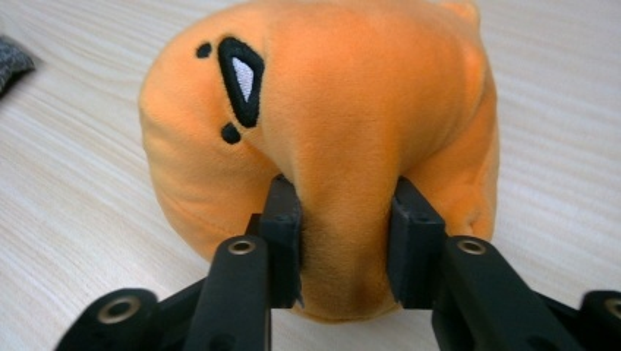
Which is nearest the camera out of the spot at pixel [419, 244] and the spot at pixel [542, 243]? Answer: spot at pixel [419, 244]
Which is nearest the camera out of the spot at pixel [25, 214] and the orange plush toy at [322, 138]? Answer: orange plush toy at [322, 138]
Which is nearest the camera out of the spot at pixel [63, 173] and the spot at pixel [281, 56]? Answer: spot at pixel [281, 56]
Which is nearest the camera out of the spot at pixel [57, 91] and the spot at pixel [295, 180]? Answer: spot at pixel [295, 180]
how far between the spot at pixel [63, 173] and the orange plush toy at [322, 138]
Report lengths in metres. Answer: 0.195
